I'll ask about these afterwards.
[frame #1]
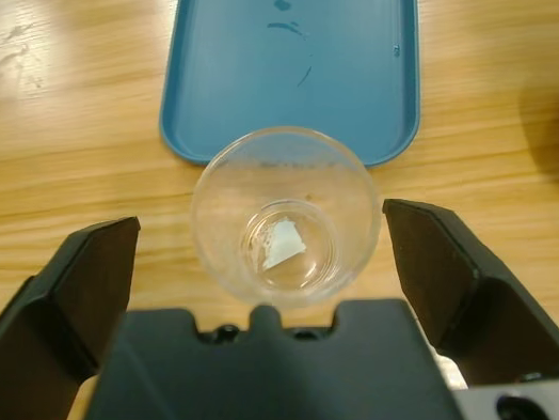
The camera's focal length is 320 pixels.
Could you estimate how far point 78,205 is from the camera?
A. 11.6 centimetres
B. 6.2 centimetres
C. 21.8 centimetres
C
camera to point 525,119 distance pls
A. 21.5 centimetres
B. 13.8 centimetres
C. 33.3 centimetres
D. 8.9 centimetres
A
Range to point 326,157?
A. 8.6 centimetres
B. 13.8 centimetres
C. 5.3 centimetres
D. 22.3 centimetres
B
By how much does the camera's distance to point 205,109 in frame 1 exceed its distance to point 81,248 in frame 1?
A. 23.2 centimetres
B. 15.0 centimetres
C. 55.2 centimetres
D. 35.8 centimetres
B
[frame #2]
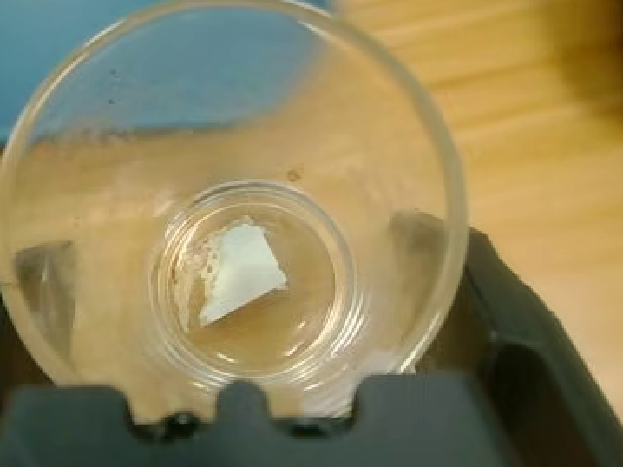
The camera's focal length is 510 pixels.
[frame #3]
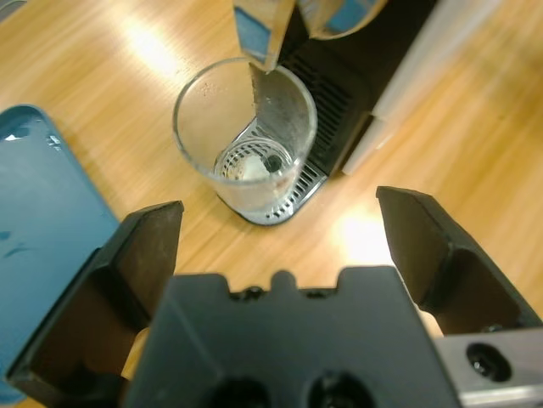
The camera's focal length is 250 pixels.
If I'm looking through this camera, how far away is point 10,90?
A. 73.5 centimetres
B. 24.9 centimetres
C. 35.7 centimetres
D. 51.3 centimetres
B
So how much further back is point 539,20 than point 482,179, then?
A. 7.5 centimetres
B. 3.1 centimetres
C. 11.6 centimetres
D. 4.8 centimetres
D
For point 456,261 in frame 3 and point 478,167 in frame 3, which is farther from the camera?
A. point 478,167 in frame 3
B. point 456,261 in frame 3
A
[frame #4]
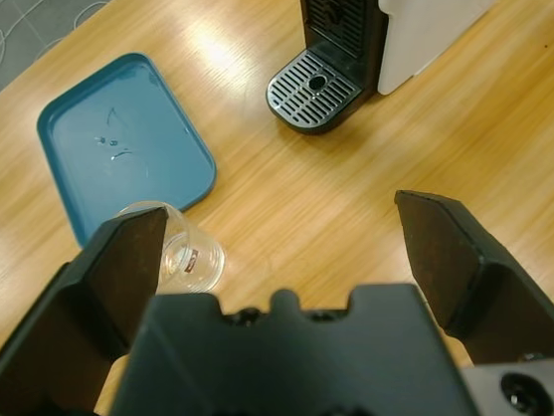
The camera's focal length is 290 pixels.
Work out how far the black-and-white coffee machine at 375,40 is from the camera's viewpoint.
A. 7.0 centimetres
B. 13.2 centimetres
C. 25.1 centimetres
C
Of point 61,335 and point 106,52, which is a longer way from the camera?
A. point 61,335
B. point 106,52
B
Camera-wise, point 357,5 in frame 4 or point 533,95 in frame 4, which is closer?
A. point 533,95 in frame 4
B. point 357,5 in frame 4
B
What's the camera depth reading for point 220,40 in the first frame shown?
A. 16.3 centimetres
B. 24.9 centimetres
B
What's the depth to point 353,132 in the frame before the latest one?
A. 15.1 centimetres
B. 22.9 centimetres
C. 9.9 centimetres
A
